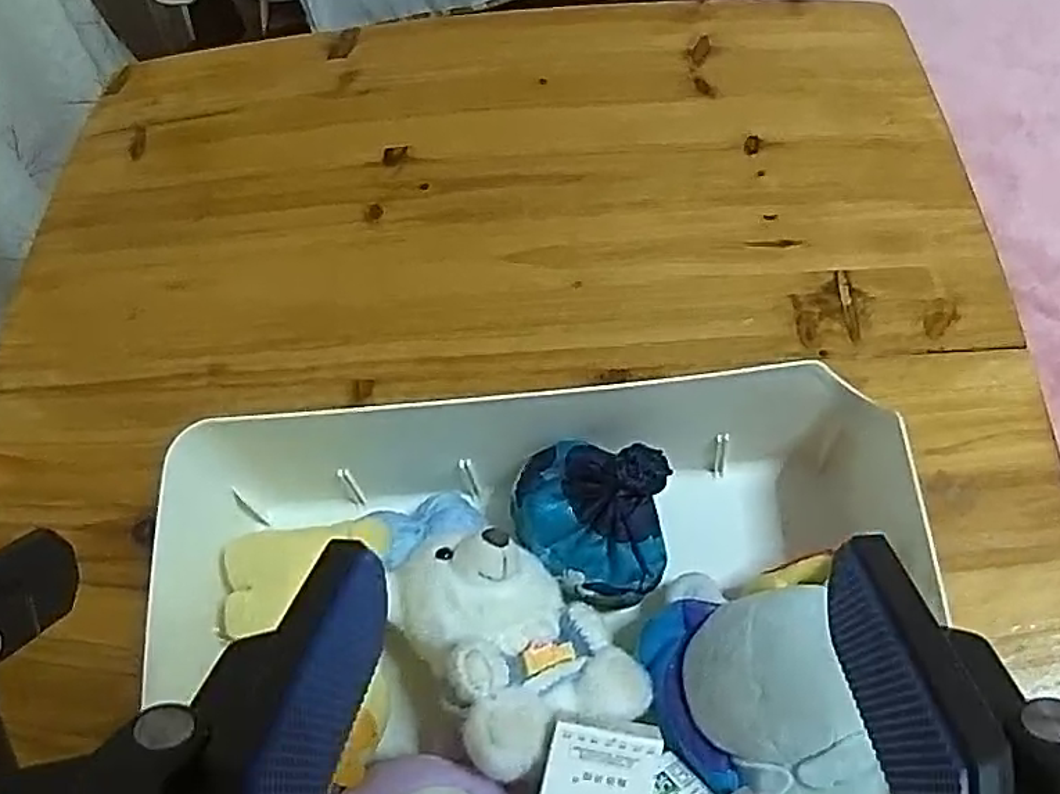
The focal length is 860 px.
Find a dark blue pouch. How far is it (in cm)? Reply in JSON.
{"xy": [585, 513], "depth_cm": 35.5}
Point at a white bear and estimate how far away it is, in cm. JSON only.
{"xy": [524, 657], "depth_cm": 31.4}
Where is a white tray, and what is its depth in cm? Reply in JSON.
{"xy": [816, 469], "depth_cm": 40.1}
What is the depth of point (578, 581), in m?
0.355
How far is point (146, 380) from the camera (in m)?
0.456
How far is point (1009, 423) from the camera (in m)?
0.420
